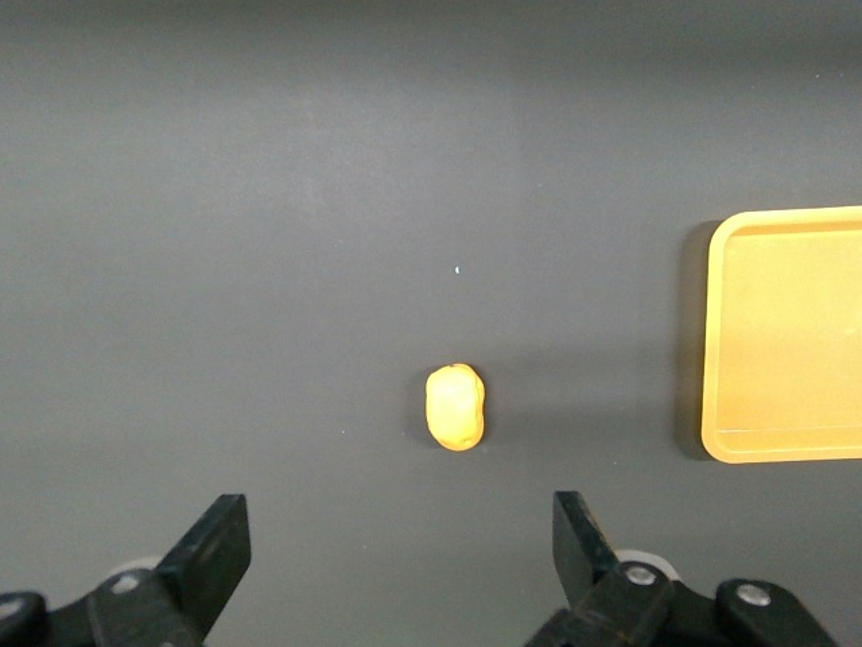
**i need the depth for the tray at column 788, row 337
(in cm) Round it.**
It's 55 centimetres away.

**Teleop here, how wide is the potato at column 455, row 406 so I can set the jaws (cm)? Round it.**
Probably around 6 centimetres.

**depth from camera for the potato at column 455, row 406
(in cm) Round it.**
About 54 centimetres.

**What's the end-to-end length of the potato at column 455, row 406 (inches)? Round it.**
4 inches, roughly.

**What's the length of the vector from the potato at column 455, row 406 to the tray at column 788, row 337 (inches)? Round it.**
About 14 inches apart.

